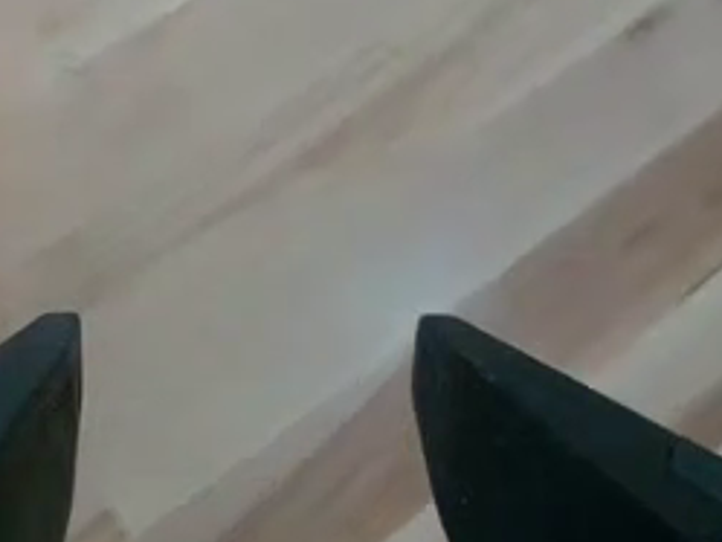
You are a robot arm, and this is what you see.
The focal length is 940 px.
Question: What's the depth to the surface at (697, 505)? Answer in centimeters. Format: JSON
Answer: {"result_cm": 7.2}

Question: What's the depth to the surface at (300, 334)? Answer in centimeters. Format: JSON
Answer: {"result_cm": 30.5}

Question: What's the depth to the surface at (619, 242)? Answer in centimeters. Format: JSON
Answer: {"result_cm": 34.6}

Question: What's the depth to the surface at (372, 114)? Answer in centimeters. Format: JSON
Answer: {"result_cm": 32.7}

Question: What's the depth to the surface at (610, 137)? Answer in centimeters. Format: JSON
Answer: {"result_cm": 35.3}

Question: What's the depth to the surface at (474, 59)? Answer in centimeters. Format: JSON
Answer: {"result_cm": 34.2}

